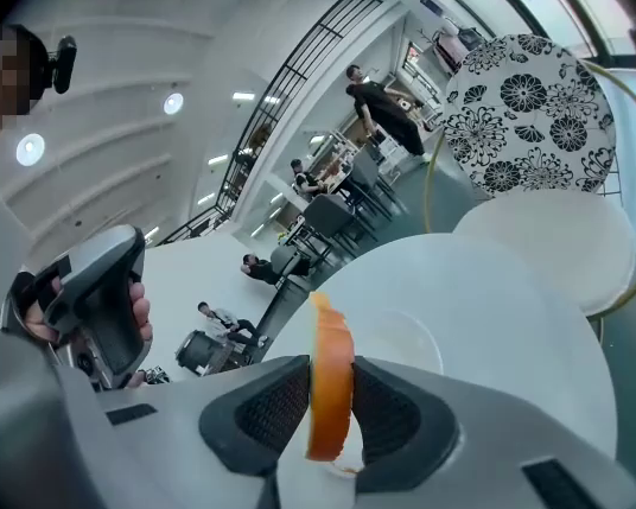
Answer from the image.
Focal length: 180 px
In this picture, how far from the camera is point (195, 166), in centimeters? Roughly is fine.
Estimated at 580 centimeters.
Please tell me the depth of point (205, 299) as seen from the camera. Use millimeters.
It's about 2940 millimeters away.
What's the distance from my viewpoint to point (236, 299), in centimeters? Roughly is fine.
I'd estimate 335 centimeters.
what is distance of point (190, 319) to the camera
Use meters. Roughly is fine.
2.54 meters or so.
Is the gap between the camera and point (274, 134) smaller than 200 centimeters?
no
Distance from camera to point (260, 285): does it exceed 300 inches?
no
